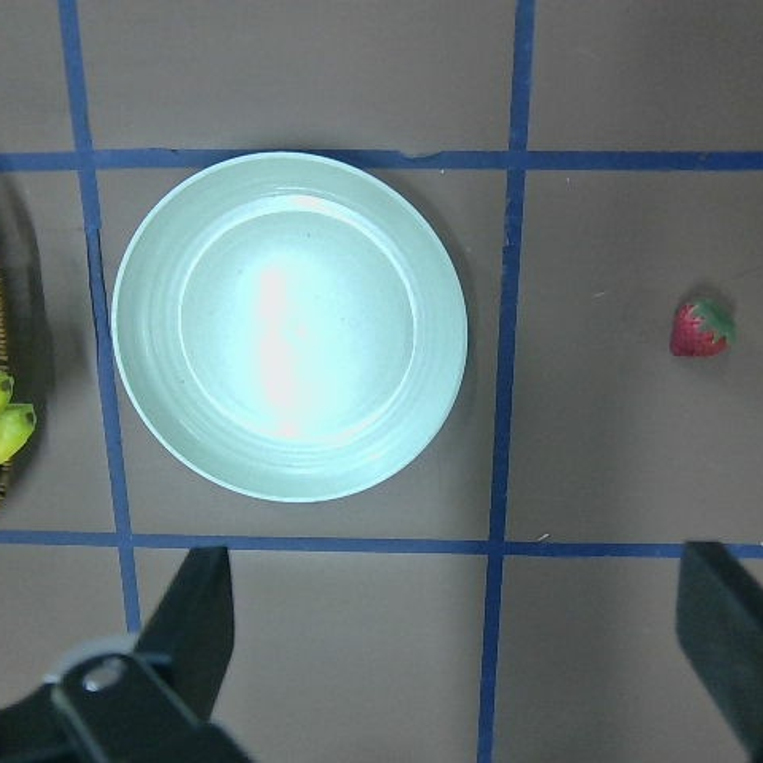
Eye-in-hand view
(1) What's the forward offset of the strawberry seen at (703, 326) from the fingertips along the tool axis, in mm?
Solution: I'd say 250 mm.
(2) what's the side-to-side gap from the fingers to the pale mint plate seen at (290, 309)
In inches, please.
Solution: Should be 3.2 in left.
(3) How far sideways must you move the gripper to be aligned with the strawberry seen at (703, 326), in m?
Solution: Roughly 0.145 m right for the strawberry seen at (703, 326).
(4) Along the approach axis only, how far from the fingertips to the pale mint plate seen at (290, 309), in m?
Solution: The pale mint plate seen at (290, 309): 0.274 m.
